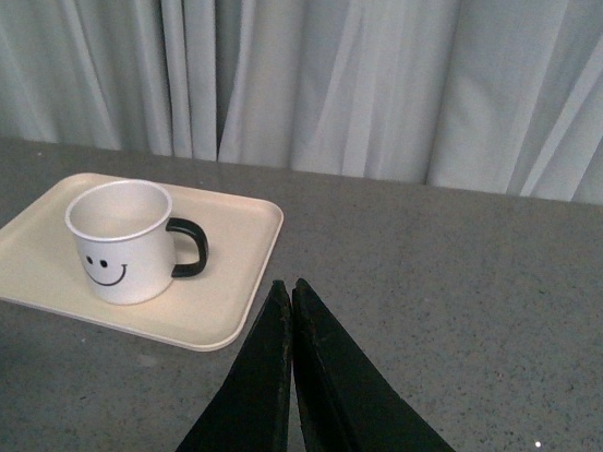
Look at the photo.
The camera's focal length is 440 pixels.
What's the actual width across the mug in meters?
Approx. 0.095 m.
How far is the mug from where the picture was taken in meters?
Approx. 0.443 m.
